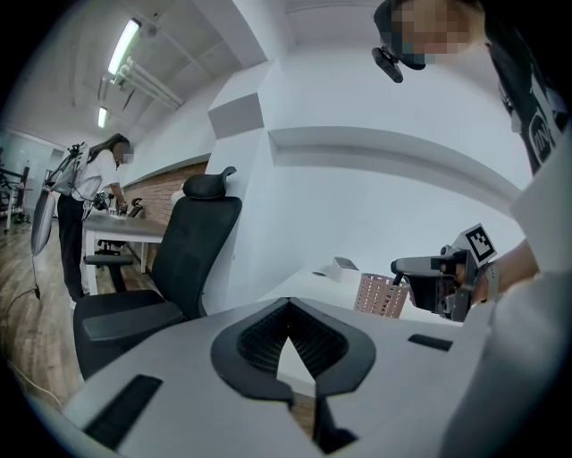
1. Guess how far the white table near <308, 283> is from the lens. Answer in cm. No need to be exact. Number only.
47
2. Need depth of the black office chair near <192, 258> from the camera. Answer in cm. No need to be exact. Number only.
47
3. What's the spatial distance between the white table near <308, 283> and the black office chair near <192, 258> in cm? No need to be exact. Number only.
46
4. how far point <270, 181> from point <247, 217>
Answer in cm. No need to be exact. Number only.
29
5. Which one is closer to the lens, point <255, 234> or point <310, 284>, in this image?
point <310, 284>
